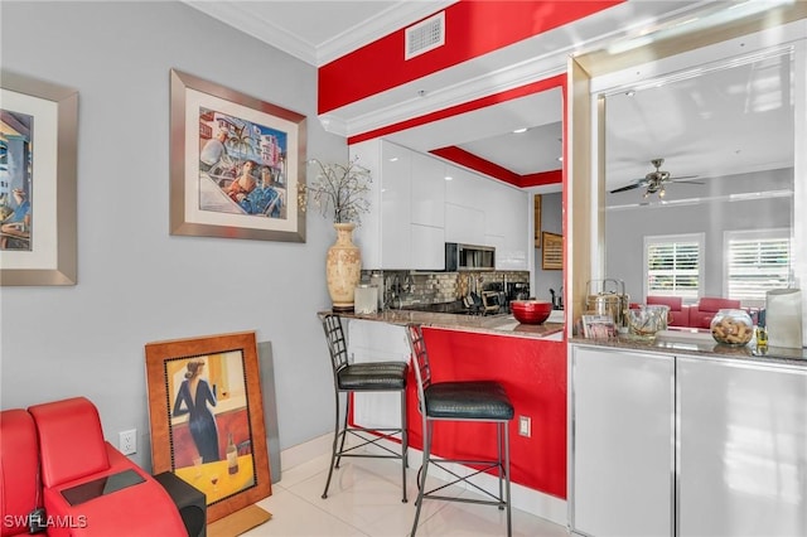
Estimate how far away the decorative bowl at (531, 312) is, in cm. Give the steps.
Edge pixels: (510, 308), (552, 308)
Real size ~ 24.2 cm
Apparent size = 552 - 510 = 42 px
Focal length ~ 410 px
Depth = focal length * real size / apparent size = 410 * 24.2 / 42 = 236.2 cm
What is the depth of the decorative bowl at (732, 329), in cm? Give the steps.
Edge pixels: (710, 327), (754, 327)
Real size ~ 20.0 cm
Apparent size = 754 - 710 = 44 px
Depth = focal length * real size / apparent size = 410 * 20.0 / 44 = 186.4 cm
